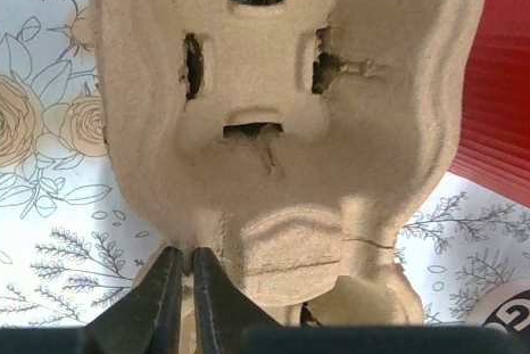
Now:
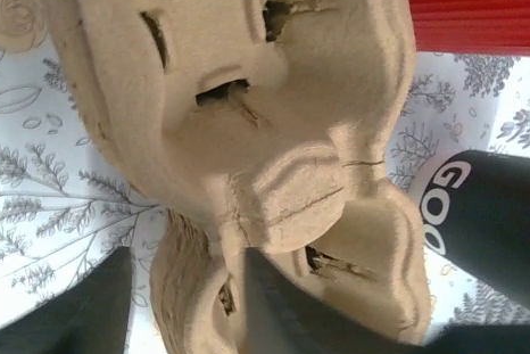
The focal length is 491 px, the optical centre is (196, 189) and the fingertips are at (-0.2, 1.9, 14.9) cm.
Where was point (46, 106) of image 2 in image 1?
[113, 203]
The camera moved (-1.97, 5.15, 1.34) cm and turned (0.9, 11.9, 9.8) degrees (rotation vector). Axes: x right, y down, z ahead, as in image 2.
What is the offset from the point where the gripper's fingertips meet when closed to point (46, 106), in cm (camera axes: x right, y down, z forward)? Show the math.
In image 1: (113, 203)
Lens distortion: small
With the camera's turn undone = (113, 203) rotated by (-0.9, -11.9, -9.8) degrees = (8, 236)
Disparity in y = 236 - 106 = 130 px
Pixels from centre = 236 - 189 = 47 px
Depth = (focal length * move down - pixels from centre * move ahead) / disparity = (491 * 5.15 - 47 * 1.34) / 130 = (2528.65 - 62.98) / 130 = 2465.67 / 130 = 19.0 cm
Right of the camera = (x - centre x) * depth / focal length = (46 - 196) * 19.0 / 491 = -5.8 cm
Down from the camera = (y - centre y) * depth / focal length = (106 - 189) * 19.0 / 491 = -3.2 cm
Offset = (right, down, depth) - fingertips = (-5.8, -3.2, 19.0) - (-0.2, 1.9, 14.9) = (-5.6, -5.1, 4.1) cm
Would the fingertips close on that exact spot? no
